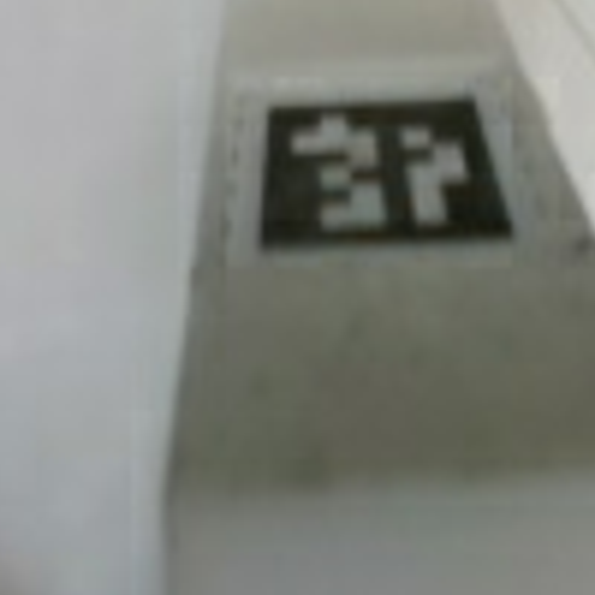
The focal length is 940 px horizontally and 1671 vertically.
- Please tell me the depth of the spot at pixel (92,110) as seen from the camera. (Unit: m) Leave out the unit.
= 0.144
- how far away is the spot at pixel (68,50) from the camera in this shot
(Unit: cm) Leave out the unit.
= 14.2
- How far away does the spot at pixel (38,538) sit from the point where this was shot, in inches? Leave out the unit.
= 6.2
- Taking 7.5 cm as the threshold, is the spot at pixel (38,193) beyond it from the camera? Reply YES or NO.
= YES.
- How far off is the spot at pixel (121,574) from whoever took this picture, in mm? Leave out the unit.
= 160
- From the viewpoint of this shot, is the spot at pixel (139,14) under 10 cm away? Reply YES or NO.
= NO.
